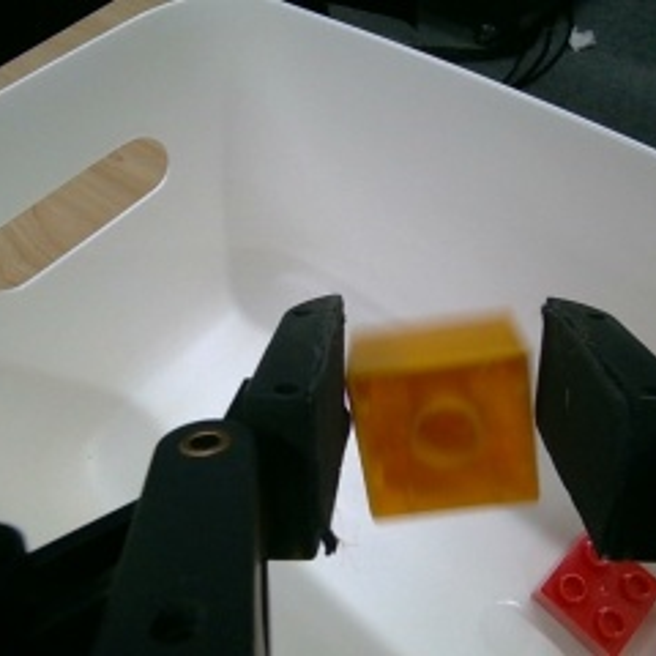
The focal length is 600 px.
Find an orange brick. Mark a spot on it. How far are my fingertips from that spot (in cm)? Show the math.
Where the fingertips would meet: pixel (441, 362), depth ≈ 11.2 cm
Orange brick: pixel (438, 375), depth ≈ 9.5 cm
Ahead = object depth − fingertip depth = 9.5 − 11.2 = -1.7 cm
Right of the fingertips ≈ -0.2 cm
Down from the fingertips ≈ 0.1 cm
Distance = √(ahead² + right² + down²) = √((-1.7)² + (-0.2)² + 0.1²) = 1.7 cm
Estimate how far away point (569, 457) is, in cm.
9.0
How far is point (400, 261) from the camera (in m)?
0.26
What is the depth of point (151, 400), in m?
0.28
